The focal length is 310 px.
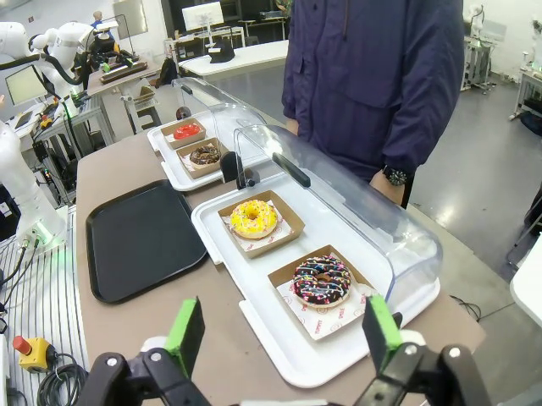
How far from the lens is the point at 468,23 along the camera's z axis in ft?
10.28

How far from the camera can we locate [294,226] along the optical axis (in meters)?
0.57

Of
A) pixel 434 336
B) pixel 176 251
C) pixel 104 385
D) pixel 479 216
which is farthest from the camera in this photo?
pixel 479 216

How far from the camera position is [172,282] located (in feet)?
1.76

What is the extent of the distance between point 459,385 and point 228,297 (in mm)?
460

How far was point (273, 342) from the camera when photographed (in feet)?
1.33

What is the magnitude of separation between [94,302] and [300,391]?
0.42m

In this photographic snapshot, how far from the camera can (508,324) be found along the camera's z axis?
3.212ft

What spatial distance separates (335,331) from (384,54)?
0.50 meters

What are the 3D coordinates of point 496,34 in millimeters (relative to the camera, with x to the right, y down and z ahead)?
(3365, -2610, 3017)

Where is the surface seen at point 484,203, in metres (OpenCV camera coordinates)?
(1.338, -0.057, 1.565)

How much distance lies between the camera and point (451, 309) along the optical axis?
16.13 inches

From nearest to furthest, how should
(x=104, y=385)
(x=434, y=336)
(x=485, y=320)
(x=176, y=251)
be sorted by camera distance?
(x=104, y=385) < (x=434, y=336) < (x=176, y=251) < (x=485, y=320)

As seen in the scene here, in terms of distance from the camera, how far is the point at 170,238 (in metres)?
0.62

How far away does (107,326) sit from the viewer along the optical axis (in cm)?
48.1

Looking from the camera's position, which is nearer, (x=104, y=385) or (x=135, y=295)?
(x=104, y=385)

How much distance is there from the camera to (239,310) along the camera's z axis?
19.00 inches

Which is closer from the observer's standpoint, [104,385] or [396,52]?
[104,385]

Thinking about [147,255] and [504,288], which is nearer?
[147,255]

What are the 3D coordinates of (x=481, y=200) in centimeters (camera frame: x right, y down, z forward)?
(132.5, -7.3, 158.5)

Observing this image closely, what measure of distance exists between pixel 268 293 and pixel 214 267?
12.0 cm

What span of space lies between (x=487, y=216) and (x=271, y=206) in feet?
5.13

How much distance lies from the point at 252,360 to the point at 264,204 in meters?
0.29
